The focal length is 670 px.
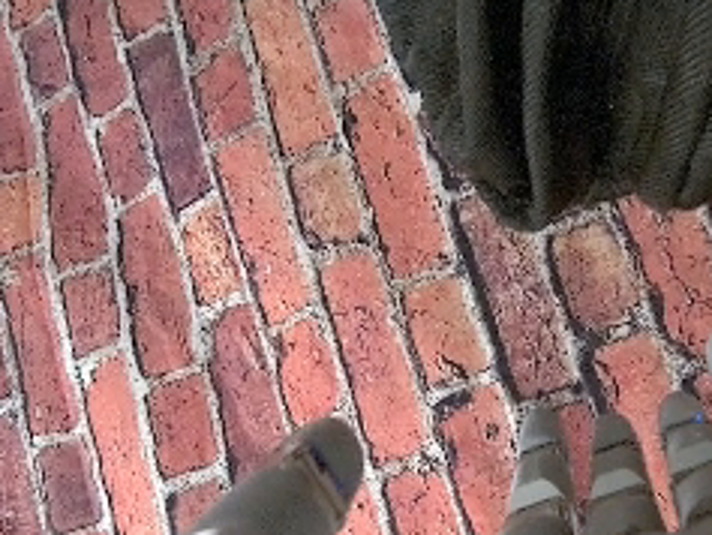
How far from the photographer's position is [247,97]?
2.443 feet

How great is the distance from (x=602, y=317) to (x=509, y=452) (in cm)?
13.1

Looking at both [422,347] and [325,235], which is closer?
[422,347]

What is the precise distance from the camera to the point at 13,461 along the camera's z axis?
75.2cm

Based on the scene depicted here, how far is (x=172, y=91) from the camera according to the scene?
794 millimetres

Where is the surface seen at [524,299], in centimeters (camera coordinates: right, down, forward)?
(14.5, 2.4, 56.2)

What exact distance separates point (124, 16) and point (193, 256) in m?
0.277

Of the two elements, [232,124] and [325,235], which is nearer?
[325,235]

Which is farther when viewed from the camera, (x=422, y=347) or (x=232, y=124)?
(x=232, y=124)

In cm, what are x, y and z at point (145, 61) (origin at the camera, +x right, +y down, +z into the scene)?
(-20.6, -19.1, 82.3)

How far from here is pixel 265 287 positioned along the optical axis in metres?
0.684

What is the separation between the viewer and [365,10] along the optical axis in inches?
27.97

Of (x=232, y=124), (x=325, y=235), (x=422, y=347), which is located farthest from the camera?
(x=232, y=124)

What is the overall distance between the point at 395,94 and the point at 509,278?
0.669ft

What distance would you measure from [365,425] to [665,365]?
0.267 meters

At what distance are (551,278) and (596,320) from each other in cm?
5.2

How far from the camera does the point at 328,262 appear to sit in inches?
25.76

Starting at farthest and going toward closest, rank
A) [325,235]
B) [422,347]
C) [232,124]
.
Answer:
1. [232,124]
2. [325,235]
3. [422,347]

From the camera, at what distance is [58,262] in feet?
2.638

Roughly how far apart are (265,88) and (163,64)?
0.132 m

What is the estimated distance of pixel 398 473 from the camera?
22.66 inches

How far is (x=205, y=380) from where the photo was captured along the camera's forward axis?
0.692 meters

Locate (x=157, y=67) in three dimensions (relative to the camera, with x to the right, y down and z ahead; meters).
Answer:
(-0.192, -0.184, 0.812)
